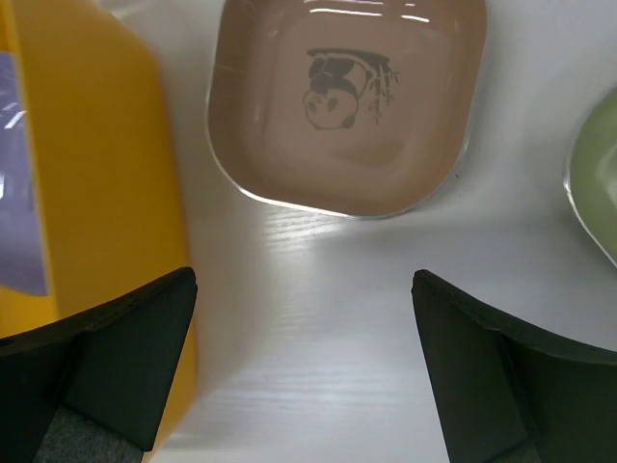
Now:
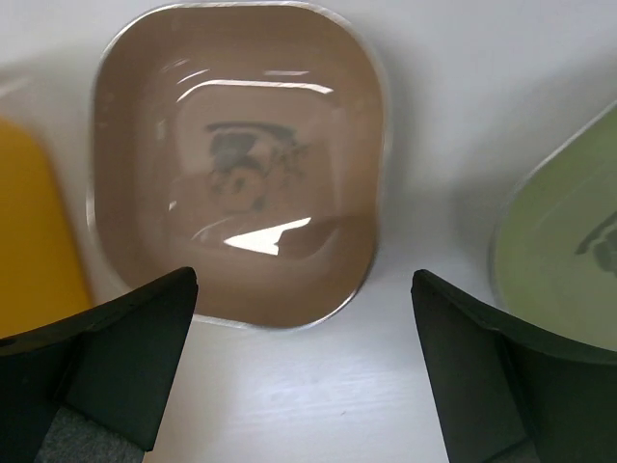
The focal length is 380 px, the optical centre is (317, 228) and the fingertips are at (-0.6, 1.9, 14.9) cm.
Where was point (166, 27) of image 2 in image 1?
out of view
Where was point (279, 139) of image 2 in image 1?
[374, 65]
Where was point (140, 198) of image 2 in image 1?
[244, 107]
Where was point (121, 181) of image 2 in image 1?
[233, 88]
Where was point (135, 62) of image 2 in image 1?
out of view
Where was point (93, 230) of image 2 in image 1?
[206, 126]
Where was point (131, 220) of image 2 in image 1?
[235, 124]
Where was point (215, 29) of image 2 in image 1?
out of view
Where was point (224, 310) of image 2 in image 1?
[307, 201]
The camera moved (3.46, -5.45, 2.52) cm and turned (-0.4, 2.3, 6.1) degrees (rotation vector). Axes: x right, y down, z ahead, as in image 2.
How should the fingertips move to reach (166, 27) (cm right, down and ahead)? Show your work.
Match in image 1: out of view, so can't triangulate
Depth ~ 17.8 cm
Right of the camera ~ -7.2 cm
Down from the camera ~ -9.6 cm
Offset = (right, down, depth) - fingertips = (-7.2, -9.6, 17.8) - (-0.6, 1.9, 14.9) = (-6.6, -11.5, 2.9) cm
Is that point where the fingertips would close? no
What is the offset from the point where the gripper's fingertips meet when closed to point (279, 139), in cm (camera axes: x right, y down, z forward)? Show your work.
Match in image 1: (374, 65)
Lens distortion: small
With the camera's turn undone = (374, 65) rotated by (0.4, -2.3, -6.1) degrees = (341, 58)
Disparity in y = 58 - 139 = -81 px
Pixels from centre = 58 - 228 = -170 px
Depth = (focal length * move down - pixels from centre * move ahead) / disparity = (380 * (-5.45) - (-170) * 2.52) / (-81) = (-2071 - (-428.4)) / (-81) = -1642.6 / (-81) = 20.3 cm
Right of the camera = (x - centre x) * depth / focal length = (279 - 317) * 20.3 / 380 = -2.0 cm
Down from the camera = (y - centre y) * depth / focal length = (139 - 228) * 20.3 / 380 = -4.8 cm
Offset = (right, down, depth) - fingertips = (-2.0, -4.8, 20.3) - (-0.6, 1.9, 14.9) = (-1.4, -6.7, 5.4) cm
Is that point where the fingertips would close? no
